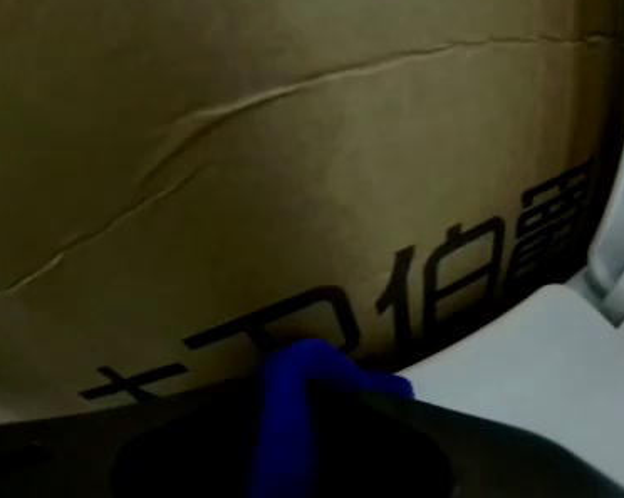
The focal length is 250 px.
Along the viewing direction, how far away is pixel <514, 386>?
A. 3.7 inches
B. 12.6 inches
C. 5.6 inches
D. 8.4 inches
A
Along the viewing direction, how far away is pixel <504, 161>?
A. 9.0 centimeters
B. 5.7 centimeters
A
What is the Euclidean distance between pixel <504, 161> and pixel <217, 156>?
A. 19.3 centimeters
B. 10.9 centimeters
B
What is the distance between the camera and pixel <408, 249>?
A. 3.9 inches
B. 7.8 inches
A
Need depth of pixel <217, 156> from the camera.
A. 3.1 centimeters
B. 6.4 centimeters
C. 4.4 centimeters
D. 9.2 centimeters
B
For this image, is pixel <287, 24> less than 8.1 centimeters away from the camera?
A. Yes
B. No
A
